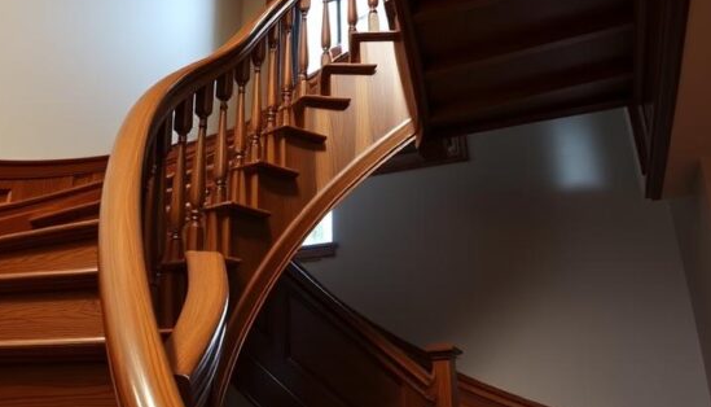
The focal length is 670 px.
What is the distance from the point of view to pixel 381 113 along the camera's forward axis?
2.88 meters

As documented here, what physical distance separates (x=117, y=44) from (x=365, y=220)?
82.3 inches

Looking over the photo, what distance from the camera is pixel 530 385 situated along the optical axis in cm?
417

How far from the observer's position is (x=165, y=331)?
1.48 m

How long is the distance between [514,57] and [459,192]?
7.13 feet

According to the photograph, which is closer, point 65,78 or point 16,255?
point 16,255

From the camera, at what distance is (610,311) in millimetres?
4115

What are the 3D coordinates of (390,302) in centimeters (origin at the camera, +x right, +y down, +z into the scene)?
(23, 68, 466)

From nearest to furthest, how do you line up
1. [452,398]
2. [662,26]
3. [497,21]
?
[662,26] < [497,21] < [452,398]

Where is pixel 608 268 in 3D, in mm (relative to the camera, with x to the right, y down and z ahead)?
(1499, 390, 4185)

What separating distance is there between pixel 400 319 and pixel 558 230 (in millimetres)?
1175

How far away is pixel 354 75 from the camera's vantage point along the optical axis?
292cm

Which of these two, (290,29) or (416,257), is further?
(416,257)

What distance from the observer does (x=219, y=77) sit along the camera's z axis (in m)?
2.13

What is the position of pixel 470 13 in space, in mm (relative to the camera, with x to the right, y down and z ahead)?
(392, -657, 2363)

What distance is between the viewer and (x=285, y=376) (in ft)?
10.5

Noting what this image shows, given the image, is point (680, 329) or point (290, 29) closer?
point (290, 29)

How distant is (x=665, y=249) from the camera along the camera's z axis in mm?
4089

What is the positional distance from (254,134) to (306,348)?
51.3 inches

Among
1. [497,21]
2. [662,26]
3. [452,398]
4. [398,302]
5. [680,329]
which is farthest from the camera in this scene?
[398,302]

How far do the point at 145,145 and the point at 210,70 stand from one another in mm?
672

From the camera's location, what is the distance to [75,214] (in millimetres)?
2475

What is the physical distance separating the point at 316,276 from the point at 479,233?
3.90ft
